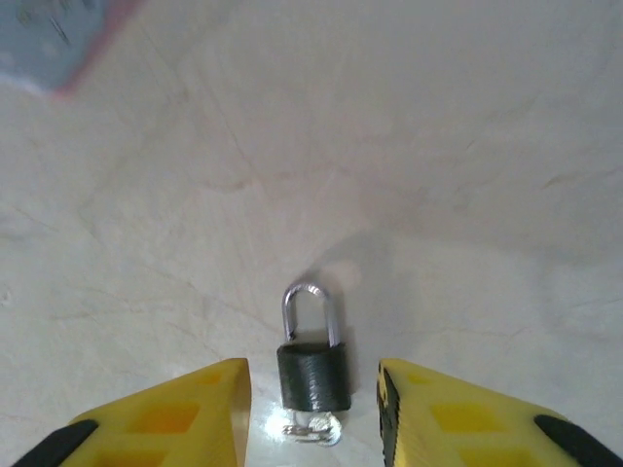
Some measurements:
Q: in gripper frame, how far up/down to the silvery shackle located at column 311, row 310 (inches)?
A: 1.6 down
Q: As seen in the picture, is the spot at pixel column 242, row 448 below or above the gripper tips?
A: below
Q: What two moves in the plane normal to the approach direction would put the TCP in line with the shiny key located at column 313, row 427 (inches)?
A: 0.1 to the right and 3.6 down
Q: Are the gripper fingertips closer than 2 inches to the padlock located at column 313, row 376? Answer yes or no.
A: no
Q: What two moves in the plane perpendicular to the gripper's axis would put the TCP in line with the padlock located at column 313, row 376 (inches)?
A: 0.1 to the right and 2.3 down
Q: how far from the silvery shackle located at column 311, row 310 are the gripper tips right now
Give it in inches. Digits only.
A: 3.5
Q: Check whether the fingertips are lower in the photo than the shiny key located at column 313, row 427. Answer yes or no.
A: no
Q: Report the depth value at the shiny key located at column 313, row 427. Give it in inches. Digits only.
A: 7.2
